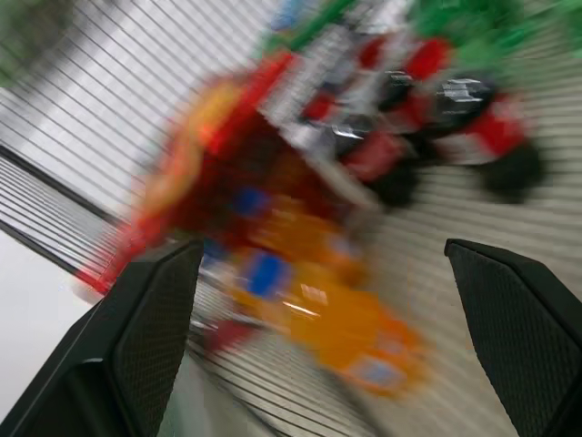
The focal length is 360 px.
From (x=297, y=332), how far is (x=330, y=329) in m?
0.021

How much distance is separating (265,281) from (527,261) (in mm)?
165

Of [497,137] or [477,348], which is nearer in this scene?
[477,348]

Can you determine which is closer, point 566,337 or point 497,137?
point 566,337

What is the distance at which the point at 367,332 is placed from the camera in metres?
0.241

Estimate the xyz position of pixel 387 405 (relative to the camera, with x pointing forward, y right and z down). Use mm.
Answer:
(274, 75, 143)

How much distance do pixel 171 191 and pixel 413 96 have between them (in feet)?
0.614

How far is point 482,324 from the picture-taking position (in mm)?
86

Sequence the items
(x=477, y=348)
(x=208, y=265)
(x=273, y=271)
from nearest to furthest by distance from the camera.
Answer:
(x=477, y=348) → (x=273, y=271) → (x=208, y=265)

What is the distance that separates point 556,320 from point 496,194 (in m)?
0.257

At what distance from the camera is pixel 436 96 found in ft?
0.834

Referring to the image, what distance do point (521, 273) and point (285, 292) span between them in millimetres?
168

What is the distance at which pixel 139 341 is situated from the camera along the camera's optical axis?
64 mm

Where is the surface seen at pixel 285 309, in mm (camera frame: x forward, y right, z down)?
(230, -3, 57)

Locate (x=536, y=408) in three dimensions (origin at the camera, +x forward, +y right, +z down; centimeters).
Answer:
(6.6, 4.6, 3.5)

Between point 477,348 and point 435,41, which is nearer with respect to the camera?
point 477,348

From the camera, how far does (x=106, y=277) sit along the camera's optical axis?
18.9 cm

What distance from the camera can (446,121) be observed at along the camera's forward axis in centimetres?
25.6

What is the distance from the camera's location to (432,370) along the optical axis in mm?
267

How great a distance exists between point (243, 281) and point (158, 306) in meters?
0.162

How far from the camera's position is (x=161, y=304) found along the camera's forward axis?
7.4 cm

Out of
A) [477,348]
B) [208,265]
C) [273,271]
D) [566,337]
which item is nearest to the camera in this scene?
[566,337]

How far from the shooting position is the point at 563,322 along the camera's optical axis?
62mm
